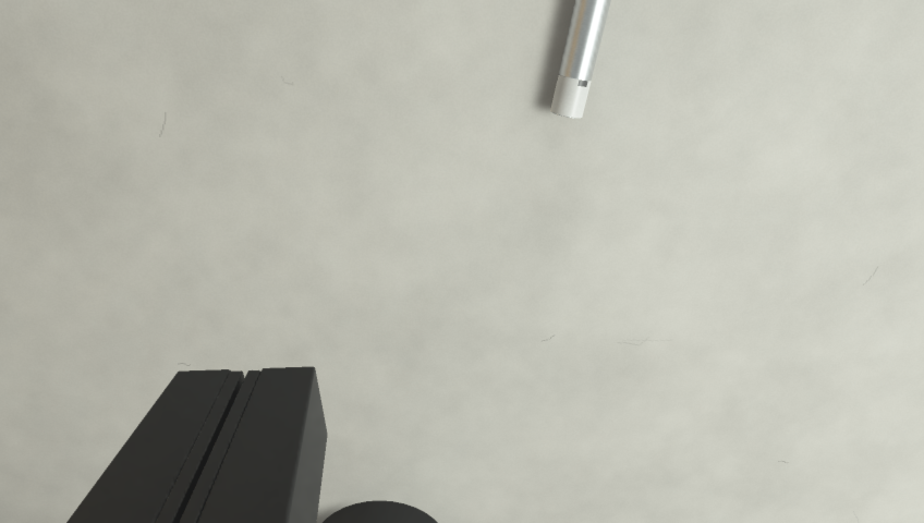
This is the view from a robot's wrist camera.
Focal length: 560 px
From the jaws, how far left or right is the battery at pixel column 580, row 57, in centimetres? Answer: 8.5 cm to the right
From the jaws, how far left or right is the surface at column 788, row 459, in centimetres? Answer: 23.9 cm to the right
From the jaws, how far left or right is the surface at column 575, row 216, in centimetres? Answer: 9.3 cm to the right
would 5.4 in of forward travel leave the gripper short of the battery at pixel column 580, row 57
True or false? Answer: true
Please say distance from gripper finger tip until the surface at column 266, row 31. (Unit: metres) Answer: 0.202 m
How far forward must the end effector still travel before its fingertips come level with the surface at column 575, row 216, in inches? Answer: 7.4 in
